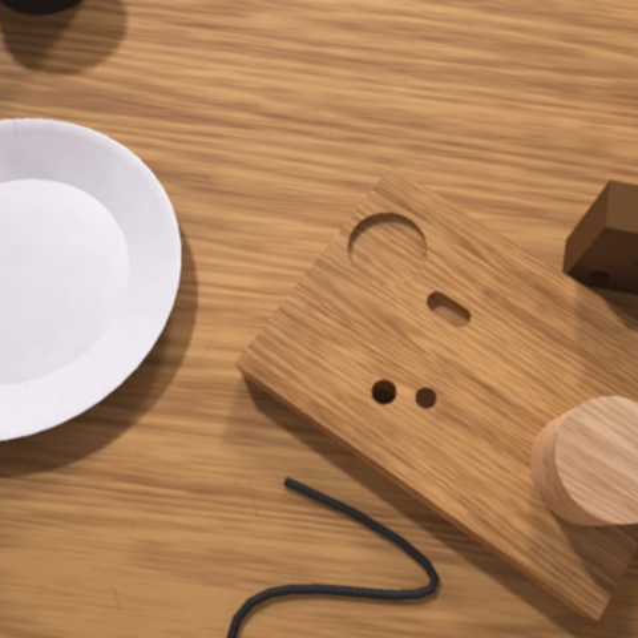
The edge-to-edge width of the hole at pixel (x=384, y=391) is 0.013m.
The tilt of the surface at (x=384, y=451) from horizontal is 0 deg.
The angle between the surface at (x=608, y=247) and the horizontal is 90 deg.
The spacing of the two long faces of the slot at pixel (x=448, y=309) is 0.011m.
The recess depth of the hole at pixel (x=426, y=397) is 0.011m.
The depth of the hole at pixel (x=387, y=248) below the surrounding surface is 0.005m.
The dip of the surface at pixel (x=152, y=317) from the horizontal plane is 25 deg.
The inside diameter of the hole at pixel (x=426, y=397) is 0.011m.
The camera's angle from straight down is 18 deg.
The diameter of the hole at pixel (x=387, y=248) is 0.042m.
